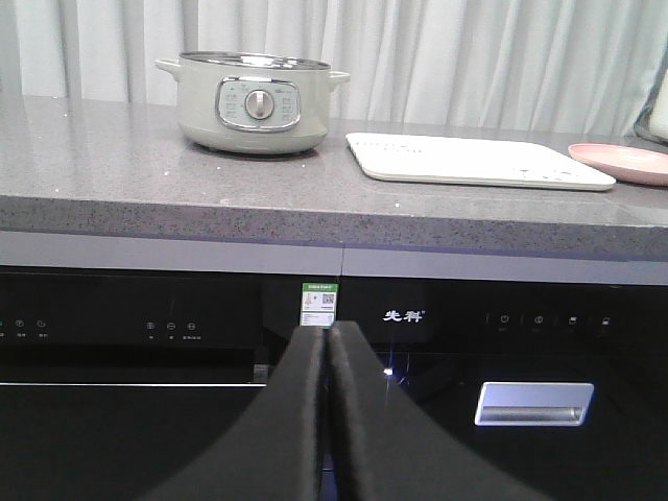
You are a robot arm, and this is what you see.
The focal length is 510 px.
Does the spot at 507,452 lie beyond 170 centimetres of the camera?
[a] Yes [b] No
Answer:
b
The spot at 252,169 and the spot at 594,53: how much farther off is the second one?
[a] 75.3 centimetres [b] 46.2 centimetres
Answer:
b
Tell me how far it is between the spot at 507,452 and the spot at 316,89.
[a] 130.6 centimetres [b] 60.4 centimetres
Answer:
b
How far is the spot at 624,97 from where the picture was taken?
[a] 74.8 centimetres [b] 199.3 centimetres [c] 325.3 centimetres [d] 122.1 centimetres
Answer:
d
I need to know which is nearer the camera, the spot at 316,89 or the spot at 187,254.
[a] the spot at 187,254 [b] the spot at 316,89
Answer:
a
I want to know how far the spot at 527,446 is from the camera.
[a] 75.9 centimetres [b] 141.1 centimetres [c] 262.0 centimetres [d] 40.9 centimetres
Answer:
a
